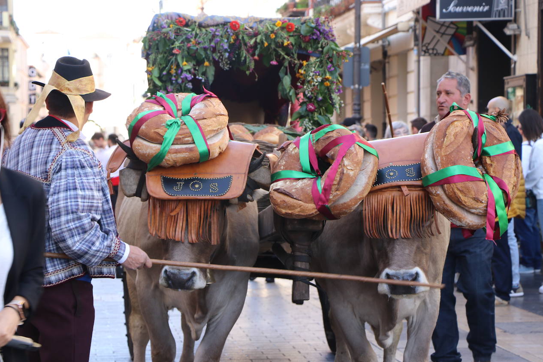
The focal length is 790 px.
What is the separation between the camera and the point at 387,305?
4.57 meters

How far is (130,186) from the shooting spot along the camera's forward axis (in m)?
4.40

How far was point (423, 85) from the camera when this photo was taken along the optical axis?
18662 mm

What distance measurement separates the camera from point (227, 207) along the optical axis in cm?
452

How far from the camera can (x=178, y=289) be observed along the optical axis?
416 centimetres

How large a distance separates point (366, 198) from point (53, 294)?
1712mm

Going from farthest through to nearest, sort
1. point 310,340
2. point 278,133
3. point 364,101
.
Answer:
point 364,101
point 310,340
point 278,133

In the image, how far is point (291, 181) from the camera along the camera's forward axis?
13.8 ft

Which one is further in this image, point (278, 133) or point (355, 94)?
point (355, 94)

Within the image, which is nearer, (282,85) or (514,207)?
(282,85)

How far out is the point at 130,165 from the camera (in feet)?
14.5

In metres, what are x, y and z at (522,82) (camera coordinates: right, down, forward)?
(4.25, -1.66, 13.34)

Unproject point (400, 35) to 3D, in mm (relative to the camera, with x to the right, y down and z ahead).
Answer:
(3349, -3771, 20367)

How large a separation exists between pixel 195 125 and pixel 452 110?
1.46m

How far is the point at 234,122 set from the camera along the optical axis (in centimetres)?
744

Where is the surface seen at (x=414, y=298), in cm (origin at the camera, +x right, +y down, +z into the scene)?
(79, 65, 434)

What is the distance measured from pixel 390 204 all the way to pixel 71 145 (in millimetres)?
1681

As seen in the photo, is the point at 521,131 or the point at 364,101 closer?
the point at 521,131

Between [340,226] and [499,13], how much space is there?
1047 centimetres

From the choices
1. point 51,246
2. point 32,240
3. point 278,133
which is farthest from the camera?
point 278,133

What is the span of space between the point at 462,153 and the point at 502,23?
1221 cm

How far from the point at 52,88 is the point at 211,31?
9.59 feet

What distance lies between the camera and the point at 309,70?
702 centimetres
